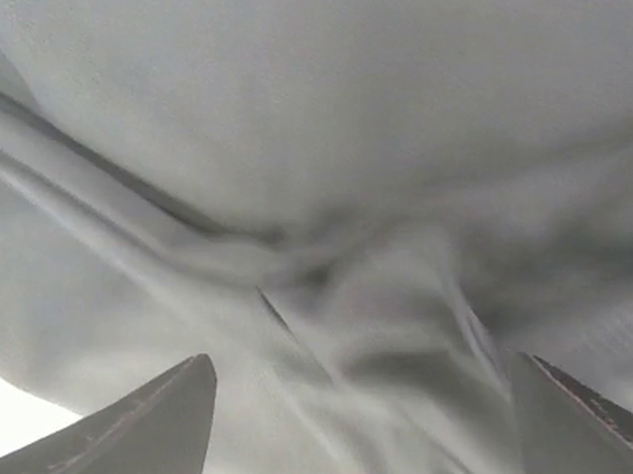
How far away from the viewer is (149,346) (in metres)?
0.23

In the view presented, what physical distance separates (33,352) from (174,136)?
0.347 ft

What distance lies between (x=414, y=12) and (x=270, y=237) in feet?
0.26

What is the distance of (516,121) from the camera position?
6.87 inches

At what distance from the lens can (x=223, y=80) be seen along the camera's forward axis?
0.639 feet

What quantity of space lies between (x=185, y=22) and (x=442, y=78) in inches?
2.94

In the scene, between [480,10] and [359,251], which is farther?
[359,251]

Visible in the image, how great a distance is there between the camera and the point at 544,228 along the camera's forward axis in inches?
7.01

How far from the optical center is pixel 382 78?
0.597ft

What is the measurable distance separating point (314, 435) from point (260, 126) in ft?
0.34

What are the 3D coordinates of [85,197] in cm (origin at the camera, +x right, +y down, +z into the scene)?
(-7.6, -1.2, 21.9)

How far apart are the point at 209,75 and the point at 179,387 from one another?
4.07 inches

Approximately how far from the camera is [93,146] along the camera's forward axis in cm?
21.3

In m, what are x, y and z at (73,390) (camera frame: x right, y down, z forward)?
(-0.092, 0.059, 0.246)

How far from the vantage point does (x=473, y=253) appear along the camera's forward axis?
0.18 m

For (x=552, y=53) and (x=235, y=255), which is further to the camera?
(x=235, y=255)

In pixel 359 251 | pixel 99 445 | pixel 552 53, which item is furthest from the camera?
pixel 359 251

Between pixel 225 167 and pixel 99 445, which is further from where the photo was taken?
pixel 225 167

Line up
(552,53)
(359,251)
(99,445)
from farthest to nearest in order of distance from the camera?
(359,251)
(552,53)
(99,445)

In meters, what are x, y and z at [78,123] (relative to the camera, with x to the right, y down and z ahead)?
(-0.074, -0.035, 0.212)

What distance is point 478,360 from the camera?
0.619 feet

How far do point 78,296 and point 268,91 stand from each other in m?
0.10

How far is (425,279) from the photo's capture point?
0.19 meters
